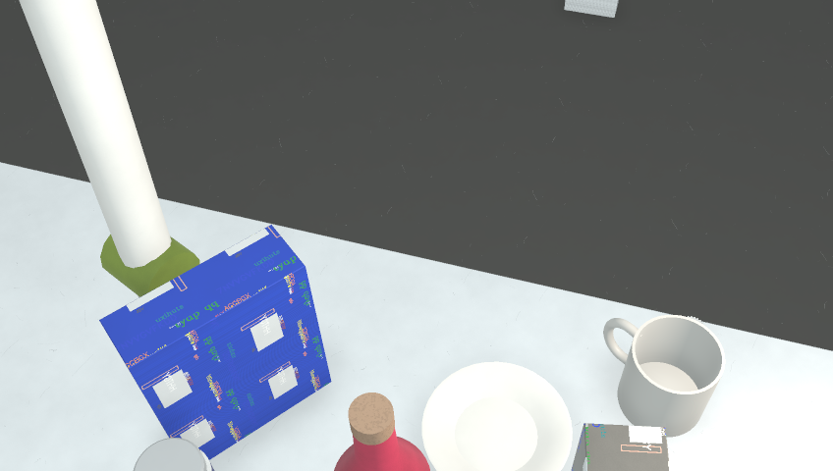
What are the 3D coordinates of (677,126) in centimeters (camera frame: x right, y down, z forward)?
(64.2, -26.9, 216.9)

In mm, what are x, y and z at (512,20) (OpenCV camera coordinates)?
(264, -595, 2434)

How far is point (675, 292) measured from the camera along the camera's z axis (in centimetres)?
187.2

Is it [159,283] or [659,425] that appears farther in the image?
[659,425]

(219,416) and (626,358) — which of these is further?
(626,358)

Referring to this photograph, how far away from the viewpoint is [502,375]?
2.994ft

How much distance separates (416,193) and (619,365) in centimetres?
117.4

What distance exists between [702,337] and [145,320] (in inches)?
20.51

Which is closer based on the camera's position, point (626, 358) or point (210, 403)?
point (210, 403)

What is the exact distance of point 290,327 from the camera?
81.2cm

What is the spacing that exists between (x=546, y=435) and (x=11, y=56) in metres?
2.08

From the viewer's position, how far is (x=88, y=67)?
61.7cm

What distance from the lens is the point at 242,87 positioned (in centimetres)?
230.1

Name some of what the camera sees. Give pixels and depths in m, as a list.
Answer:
- box (225, 342): 0.765 m
- plate (496, 421): 0.893 m

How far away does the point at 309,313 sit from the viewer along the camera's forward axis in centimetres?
81.7

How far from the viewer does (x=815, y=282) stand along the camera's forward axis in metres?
1.88

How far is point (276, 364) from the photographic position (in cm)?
84.0

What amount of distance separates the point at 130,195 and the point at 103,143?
60 millimetres
